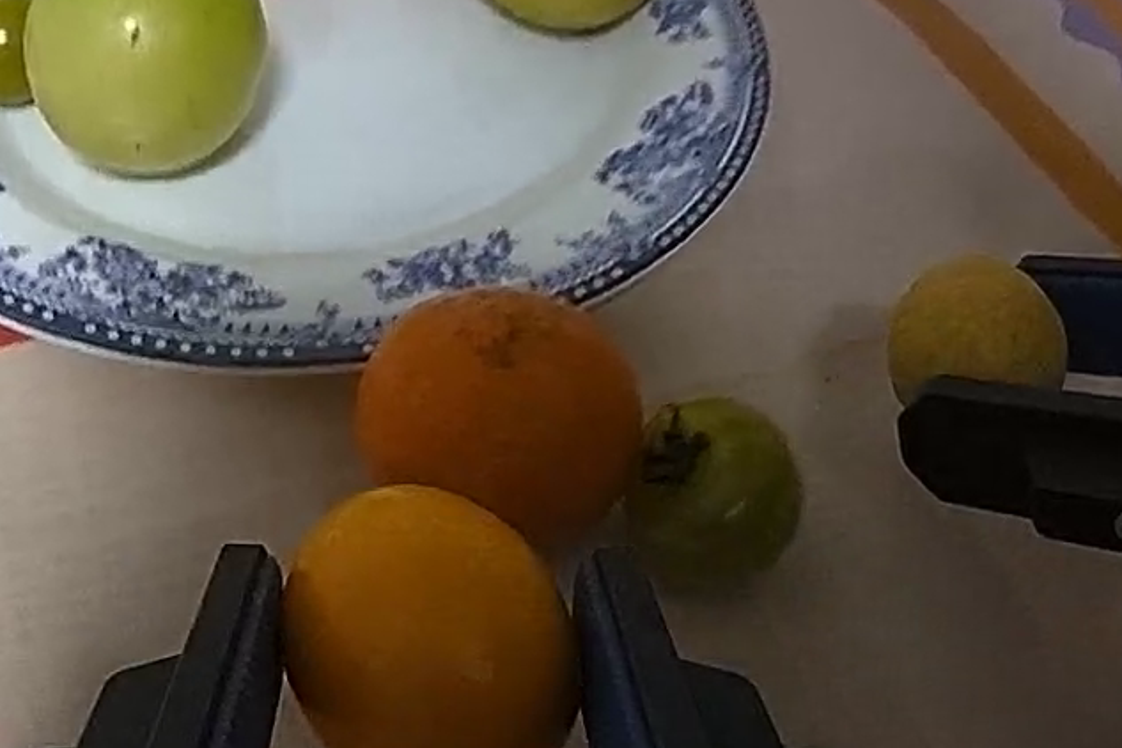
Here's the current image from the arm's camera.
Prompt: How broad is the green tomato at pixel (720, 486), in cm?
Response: 2.6 cm

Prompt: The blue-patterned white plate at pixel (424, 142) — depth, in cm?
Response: 23.2 cm

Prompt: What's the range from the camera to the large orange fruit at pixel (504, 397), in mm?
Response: 150 mm

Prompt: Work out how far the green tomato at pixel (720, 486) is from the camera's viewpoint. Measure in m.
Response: 0.157 m

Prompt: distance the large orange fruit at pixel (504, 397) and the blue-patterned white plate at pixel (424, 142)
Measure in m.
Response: 0.095 m

